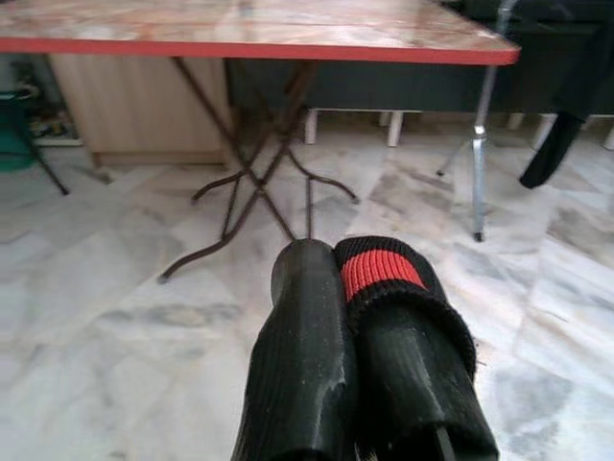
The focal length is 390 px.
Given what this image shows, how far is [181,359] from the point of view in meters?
0.917

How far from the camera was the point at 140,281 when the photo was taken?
110.5 cm

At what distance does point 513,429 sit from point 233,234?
2.526ft

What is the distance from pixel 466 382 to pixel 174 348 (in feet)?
3.214

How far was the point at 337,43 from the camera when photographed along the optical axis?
0.545 meters

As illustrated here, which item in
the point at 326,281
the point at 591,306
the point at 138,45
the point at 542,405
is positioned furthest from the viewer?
the point at 591,306

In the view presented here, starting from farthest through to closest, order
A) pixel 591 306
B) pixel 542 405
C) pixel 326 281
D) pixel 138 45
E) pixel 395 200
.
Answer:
pixel 395 200
pixel 591 306
pixel 542 405
pixel 138 45
pixel 326 281

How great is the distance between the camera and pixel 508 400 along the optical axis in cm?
86.8

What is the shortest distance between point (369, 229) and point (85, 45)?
975 mm

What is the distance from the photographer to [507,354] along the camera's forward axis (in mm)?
958

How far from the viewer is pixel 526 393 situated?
884 mm

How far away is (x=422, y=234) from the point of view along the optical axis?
1315mm

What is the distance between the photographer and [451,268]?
119.1cm

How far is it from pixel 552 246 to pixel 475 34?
0.927 metres

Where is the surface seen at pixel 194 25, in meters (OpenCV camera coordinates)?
(-0.182, -0.319, 0.610)

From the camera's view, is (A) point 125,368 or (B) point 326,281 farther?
(A) point 125,368

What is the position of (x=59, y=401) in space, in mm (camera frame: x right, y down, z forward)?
(-537, 367, 835)

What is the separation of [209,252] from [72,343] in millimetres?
387

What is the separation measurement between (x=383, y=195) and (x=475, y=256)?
41.6 centimetres

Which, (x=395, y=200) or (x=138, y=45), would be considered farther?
(x=395, y=200)

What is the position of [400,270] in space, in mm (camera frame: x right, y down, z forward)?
(16, 7, 71)

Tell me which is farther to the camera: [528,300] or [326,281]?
[528,300]

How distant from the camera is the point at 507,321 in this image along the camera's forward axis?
104.0 cm
